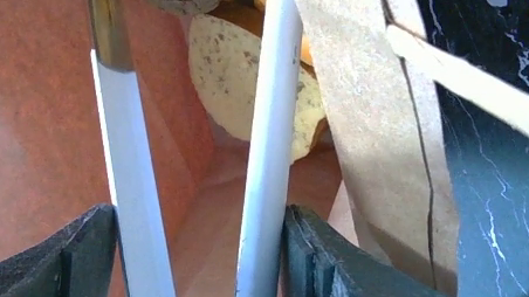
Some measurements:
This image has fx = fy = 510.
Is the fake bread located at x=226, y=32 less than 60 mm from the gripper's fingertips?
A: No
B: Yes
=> A
